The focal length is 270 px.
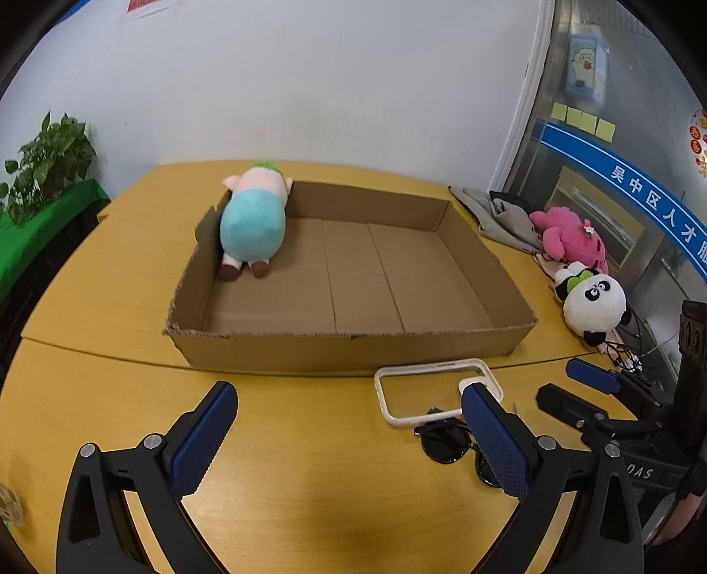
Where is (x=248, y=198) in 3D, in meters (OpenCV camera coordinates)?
(-0.140, -0.146, 0.336)

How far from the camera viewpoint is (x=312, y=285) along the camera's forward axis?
38.7 centimetres

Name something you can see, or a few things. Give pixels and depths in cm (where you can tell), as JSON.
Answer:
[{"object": "cardboard box", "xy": [398, 283], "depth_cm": 42.7}, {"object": "pig toy", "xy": [252, 225], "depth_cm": 32.7}, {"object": "worktop", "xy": [111, 287]}]

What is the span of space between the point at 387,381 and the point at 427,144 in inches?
34.85

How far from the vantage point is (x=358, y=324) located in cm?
35.1

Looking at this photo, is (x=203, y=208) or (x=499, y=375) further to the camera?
(x=203, y=208)

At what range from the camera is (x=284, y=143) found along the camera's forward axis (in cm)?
78.2

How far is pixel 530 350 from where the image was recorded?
38.1 centimetres

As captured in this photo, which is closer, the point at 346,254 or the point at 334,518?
the point at 334,518

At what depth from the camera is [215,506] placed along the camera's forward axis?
16.8 cm

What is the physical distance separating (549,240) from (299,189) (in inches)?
25.07

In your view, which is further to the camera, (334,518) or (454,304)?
(454,304)

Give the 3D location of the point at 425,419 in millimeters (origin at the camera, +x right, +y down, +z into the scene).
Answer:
(76, 117, 248)

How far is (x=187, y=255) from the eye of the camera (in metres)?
0.391

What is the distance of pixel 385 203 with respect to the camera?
0.521 meters

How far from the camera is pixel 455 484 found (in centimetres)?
22.1

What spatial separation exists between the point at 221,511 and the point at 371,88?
1033 millimetres

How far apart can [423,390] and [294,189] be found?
16.06 inches
